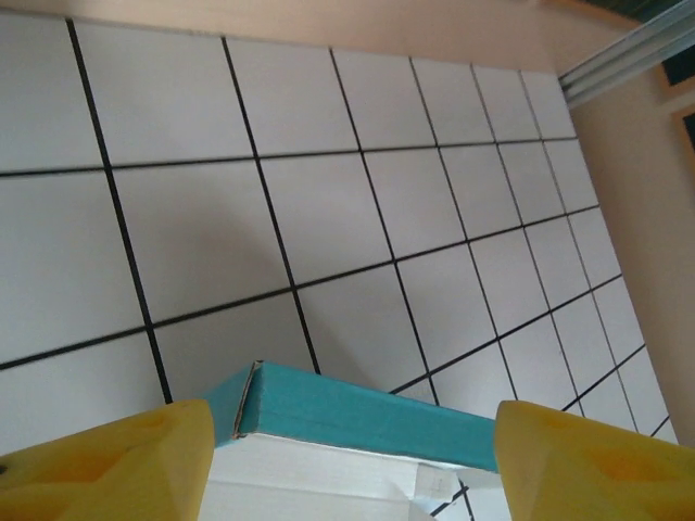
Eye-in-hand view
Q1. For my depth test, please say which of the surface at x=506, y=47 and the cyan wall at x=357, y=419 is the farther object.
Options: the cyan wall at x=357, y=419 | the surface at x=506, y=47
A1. the surface at x=506, y=47

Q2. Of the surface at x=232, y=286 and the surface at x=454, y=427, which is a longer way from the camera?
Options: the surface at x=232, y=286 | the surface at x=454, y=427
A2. the surface at x=232, y=286

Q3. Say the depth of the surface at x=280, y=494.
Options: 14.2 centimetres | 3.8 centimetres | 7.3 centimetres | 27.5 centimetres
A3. 27.5 centimetres

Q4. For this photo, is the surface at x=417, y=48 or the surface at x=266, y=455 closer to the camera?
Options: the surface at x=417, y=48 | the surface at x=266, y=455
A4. the surface at x=266, y=455

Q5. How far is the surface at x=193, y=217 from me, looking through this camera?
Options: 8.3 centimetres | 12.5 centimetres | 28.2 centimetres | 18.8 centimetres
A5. 28.2 centimetres

